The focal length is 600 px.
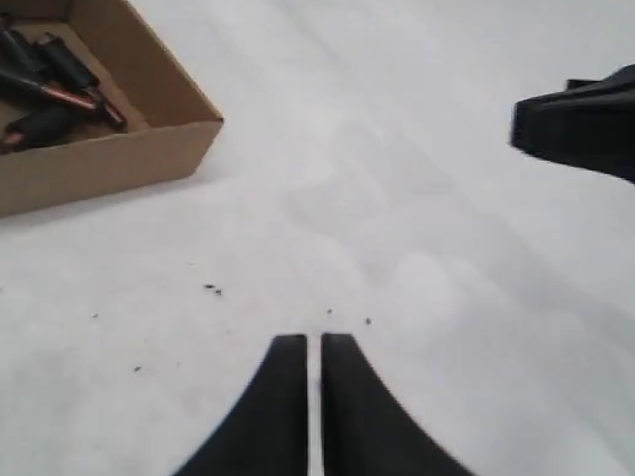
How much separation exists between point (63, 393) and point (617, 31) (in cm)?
67.1

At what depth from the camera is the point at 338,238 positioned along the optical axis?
435 millimetres

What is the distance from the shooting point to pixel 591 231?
0.70m

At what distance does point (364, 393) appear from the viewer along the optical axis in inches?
3.61

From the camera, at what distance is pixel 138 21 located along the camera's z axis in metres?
0.38

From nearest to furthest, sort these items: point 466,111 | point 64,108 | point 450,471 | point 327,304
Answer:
point 450,471
point 64,108
point 327,304
point 466,111

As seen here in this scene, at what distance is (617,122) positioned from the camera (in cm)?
27.8

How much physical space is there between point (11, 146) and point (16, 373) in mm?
122

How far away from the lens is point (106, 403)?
27.0cm

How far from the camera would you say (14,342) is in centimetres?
26.4

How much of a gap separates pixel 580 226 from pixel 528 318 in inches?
9.29

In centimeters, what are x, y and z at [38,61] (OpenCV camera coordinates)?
(-16.5, -10.4, 35.4)

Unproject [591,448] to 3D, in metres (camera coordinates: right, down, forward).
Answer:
(0.193, 0.148, 0.442)

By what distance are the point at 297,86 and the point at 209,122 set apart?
205 mm

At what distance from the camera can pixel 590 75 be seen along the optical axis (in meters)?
0.70

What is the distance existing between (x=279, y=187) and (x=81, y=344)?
7.67 inches

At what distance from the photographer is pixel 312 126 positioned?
1.679 feet

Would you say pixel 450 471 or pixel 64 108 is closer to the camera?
pixel 450 471

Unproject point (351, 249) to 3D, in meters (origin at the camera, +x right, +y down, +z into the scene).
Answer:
(0.025, 0.008, 0.436)

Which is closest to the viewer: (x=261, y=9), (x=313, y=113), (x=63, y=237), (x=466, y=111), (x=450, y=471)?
(x=450, y=471)

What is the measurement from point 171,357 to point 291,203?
164 mm

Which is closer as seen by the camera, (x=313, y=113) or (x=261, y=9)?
(x=313, y=113)

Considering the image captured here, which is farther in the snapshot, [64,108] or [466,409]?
[466,409]
